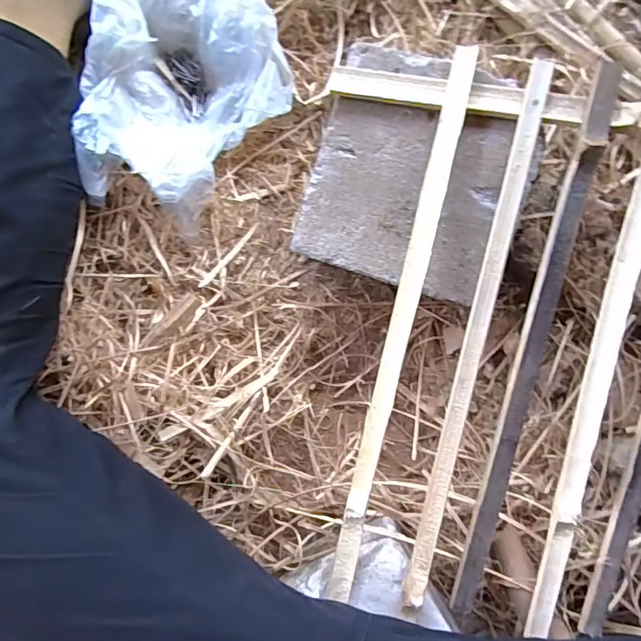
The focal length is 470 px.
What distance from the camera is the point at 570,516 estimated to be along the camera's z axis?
43.0 cm

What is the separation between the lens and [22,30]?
1.471 ft

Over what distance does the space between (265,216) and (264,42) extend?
0.176m

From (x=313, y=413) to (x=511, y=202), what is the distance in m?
0.304

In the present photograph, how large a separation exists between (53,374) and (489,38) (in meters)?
0.569

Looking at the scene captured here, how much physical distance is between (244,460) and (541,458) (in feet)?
1.038

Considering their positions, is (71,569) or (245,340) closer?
(71,569)

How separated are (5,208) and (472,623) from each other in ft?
2.116

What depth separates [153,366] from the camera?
1.630ft

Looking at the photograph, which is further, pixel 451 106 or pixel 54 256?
pixel 54 256

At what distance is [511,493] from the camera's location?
19.72 inches

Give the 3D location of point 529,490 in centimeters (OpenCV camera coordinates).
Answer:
(22.1, 18.0, 50.0)

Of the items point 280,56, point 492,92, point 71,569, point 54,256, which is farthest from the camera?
point 280,56

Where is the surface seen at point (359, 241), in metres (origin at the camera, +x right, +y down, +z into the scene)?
(0.038, -0.077, 0.461)

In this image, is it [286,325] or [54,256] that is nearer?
[54,256]

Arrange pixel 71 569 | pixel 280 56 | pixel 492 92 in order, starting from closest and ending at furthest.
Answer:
pixel 71 569, pixel 492 92, pixel 280 56

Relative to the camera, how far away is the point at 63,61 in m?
0.470

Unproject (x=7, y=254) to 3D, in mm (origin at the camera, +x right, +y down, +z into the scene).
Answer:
(-264, -55, 399)

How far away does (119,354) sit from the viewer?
493mm

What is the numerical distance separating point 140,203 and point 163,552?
0.359 metres

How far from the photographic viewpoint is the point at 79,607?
0.332 m

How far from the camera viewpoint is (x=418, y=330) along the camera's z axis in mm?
537

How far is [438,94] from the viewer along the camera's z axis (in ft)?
1.393
